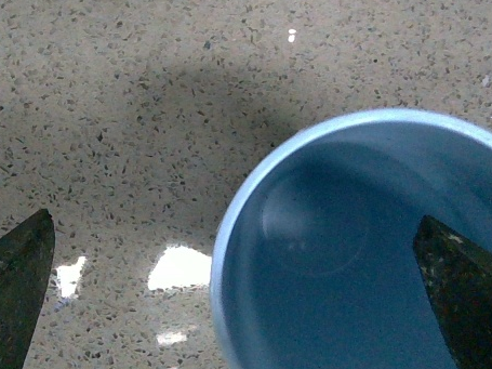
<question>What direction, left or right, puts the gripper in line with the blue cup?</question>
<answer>Right for the blue cup.</answer>
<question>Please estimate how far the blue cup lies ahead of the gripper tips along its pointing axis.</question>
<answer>65mm more.</answer>
